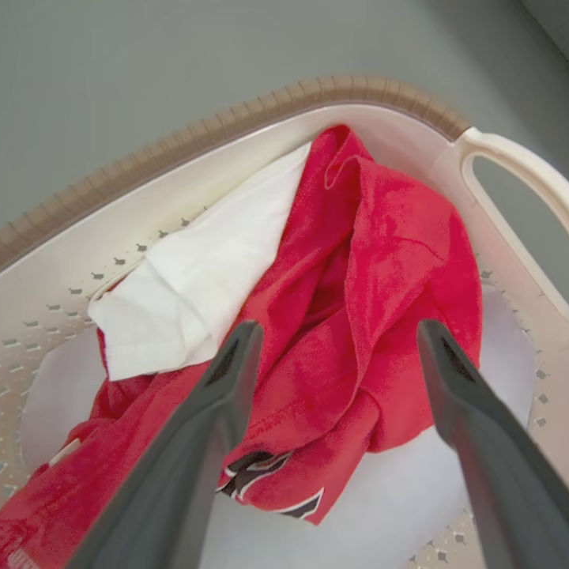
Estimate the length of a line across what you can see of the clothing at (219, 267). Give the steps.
True size: about 13.1 cm
Edges: (108, 368), (293, 200)
Size in pixels = sqrt((293 - 108)^2 + (368 - 200)^2) = 250 px
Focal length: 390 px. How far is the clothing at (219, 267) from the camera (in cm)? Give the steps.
Depth = focal length * true size / size in pixels = 390 * 13.1 / 250 = 20.4 cm
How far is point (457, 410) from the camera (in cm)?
7.8
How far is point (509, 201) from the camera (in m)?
0.355
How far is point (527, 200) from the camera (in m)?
0.357
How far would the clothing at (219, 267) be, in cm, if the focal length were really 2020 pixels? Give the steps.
Depth = focal length * true size / size in pixels = 2020 * 13.1 / 250 = 105.8 cm
